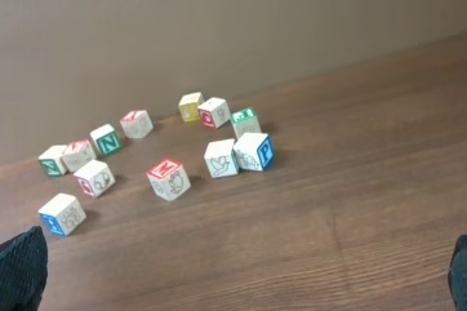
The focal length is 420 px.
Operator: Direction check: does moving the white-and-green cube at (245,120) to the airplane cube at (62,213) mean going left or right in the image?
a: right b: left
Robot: b
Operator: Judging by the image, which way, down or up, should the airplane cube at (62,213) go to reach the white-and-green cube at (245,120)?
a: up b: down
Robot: a
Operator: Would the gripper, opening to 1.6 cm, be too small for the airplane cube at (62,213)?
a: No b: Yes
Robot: b
